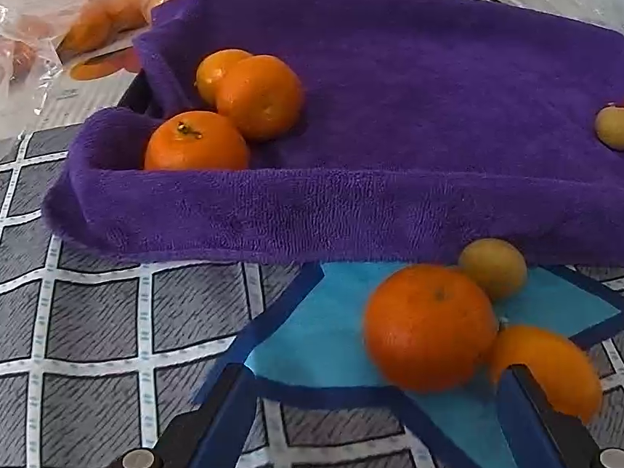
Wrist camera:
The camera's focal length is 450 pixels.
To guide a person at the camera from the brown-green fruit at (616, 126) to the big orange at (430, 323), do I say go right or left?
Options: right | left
left

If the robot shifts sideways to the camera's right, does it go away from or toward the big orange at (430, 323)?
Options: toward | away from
toward

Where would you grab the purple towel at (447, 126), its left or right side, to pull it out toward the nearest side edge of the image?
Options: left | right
right

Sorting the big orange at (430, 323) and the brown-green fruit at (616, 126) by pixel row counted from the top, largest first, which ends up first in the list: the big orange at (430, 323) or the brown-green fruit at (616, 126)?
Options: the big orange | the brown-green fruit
the big orange

